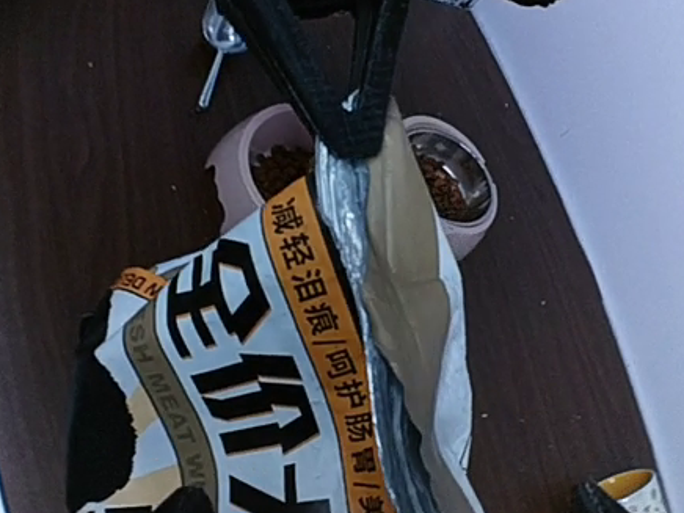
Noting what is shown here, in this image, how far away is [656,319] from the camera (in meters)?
0.63

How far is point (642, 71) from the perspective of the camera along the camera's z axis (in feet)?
2.02

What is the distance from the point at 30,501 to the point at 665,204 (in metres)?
0.74

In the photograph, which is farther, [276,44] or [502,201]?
[502,201]

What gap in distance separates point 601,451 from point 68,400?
56.4cm

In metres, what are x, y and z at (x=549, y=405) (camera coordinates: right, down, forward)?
(0.227, 0.167, 0.541)

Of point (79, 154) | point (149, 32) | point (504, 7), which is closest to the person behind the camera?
point (79, 154)

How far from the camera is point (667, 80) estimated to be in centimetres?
58.7

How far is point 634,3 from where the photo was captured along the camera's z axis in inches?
23.88

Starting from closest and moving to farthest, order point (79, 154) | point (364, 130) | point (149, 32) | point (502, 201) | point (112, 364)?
point (364, 130)
point (112, 364)
point (79, 154)
point (149, 32)
point (502, 201)

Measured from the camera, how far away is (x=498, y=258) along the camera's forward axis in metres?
0.59

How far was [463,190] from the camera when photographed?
1.836 ft

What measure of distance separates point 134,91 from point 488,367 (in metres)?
0.43

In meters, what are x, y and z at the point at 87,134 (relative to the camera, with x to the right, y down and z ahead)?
(-0.209, -0.097, 0.394)

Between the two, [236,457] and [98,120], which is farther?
[98,120]

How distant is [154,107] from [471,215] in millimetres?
328

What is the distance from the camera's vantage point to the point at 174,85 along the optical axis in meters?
0.46

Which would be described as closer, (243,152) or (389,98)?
(389,98)

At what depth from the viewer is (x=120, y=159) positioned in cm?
40.2

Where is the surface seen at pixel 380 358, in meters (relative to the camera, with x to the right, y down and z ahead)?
(0.011, 0.030, 0.154)

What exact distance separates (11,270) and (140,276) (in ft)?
0.56

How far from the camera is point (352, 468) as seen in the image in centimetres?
16.2

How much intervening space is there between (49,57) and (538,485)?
621 mm
